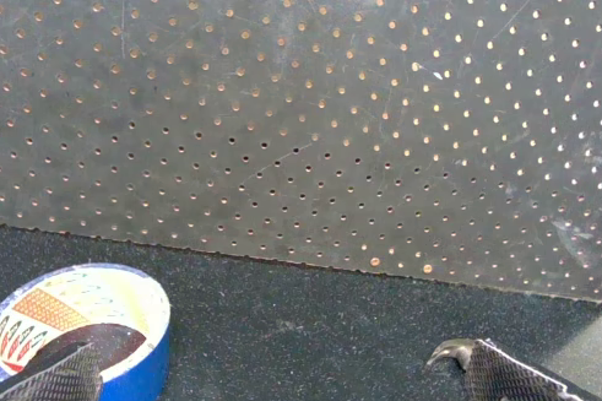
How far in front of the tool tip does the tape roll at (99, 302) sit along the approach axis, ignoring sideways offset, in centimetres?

I'd say 12.6cm.

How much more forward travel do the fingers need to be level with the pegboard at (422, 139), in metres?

Still 0.248m.

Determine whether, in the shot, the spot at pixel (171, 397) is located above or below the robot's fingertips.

In the shot, the spot at pixel (171, 397) is below the robot's fingertips.

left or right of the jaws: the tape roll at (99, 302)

Going by the photo, left.

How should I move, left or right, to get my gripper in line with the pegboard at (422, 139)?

The answer is right.

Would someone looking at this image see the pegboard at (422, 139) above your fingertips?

Yes.

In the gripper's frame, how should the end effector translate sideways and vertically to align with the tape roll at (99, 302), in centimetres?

It's 12.1cm to the left and 9.1cm down in the gripper's frame.

